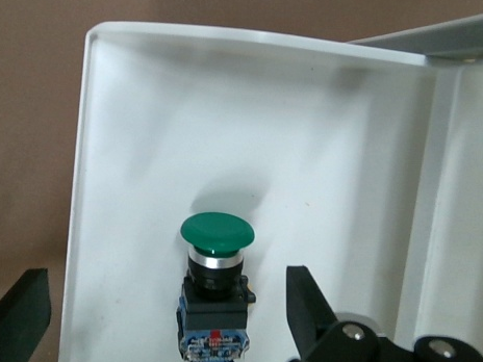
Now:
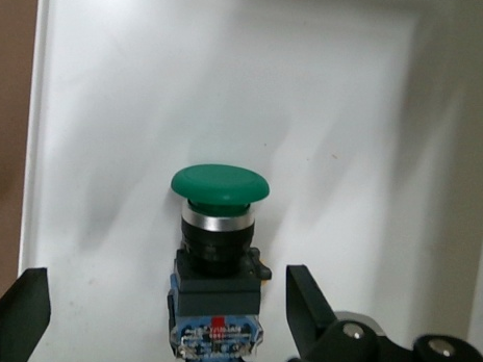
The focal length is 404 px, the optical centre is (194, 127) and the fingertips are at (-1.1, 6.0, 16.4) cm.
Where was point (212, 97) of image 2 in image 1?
[212, 161]
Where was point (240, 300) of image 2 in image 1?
[232, 318]
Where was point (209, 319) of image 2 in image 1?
[209, 332]
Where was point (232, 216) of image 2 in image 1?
[226, 257]
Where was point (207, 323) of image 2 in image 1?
[207, 335]
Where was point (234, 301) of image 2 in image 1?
[227, 318]
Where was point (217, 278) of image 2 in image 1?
[214, 302]
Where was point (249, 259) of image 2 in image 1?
[239, 286]
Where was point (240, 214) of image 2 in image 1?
[232, 255]
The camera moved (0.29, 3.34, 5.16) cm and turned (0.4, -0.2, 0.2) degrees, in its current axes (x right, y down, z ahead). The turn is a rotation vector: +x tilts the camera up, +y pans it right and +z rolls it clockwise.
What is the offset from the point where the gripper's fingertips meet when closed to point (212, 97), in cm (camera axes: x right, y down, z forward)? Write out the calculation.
Match in image 1: (212, 161)
Lens distortion: small
Without the rotation = (212, 161) rotated by (-0.4, 0.2, -0.2) degrees = (214, 164)
Parallax in y = 164 - 97 = 67 px
Pixels from centre = 164 - 127 = 37 px
Depth = (focal length * move down - pixels from centre * move ahead) / parallax = (404 * 3.34 - 37 * 5.16) / 67 = (1349.36 - 190.92) / 67 = 1158.44 / 67 = 17.3 cm
Right of the camera = (x - centre x) * depth / focal length = (212 - 194) * 17.3 / 404 = 0.8 cm
Down from the camera = (y - centre y) * depth / focal length = (97 - 127) * 17.3 / 404 = -1.3 cm
Offset = (right, down, depth) - fingertips = (0.8, -1.3, 17.3) - (-1.1, 6.0, 16.4) = (1.9, -7.3, 0.9) cm
Is that point where the fingertips would close? no
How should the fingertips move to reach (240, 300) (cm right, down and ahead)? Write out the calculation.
Match in image 1: (232, 318)
Lens distortion: small, but the point shifts too little to triangulate reliably
Estimated depth ~ 15.0 cm
Right of the camera = (x - centre x) * depth / focal length = (240 - 194) * 15.0 / 404 = 1.7 cm
Down from the camera = (y - centre y) * depth / focal length = (300 - 127) * 15.0 / 404 = 6.4 cm
Offset = (right, down, depth) - fingertips = (1.7, 6.4, 15.0) - (-1.1, 6.0, 16.4) = (2.8, 0.4, -1.4) cm
Is that point where the fingertips would close? maybe
